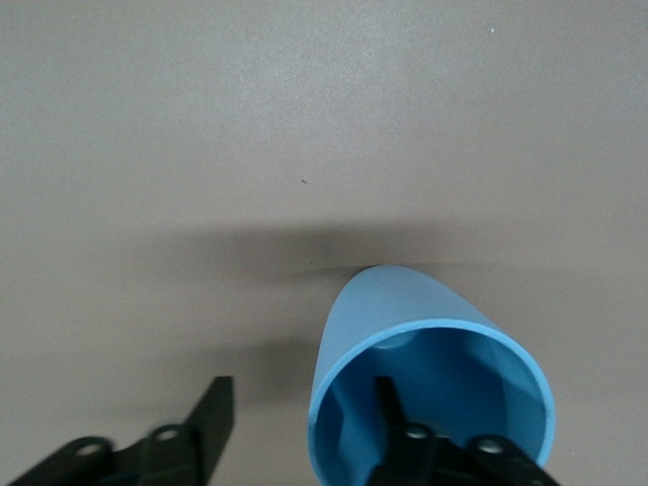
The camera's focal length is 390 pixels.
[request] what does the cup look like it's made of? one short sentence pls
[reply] It looks like it's made of plastic.
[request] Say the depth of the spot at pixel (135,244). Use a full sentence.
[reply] The distance between the camera and the spot at pixel (135,244) comes out to 213 millimeters.
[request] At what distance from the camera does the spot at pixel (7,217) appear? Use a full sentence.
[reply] The estimated depth of the spot at pixel (7,217) from the camera is 209 millimeters.
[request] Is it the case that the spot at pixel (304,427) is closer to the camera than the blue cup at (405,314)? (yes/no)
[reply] No.
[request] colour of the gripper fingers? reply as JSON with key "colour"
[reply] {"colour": "black"}
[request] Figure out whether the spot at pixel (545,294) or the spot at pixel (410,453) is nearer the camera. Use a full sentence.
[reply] Comparing how far the spot at pixel (410,453) and the spot at pixel (545,294) are from the camera, the nearer is the spot at pixel (410,453).
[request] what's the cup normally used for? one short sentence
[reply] It's normally used for holding drinks.
